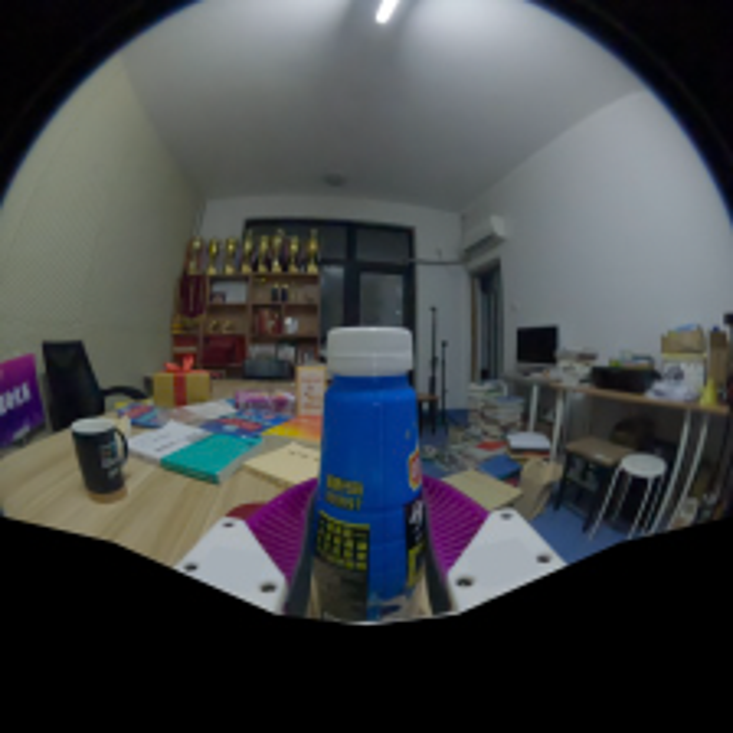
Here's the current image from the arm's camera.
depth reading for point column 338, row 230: 11.5 feet
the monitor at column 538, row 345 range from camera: 7.7 feet
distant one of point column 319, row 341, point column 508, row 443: Point column 319, row 341
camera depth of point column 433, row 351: 12.3 feet
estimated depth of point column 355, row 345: 0.3 feet
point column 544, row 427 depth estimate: 7.2 feet
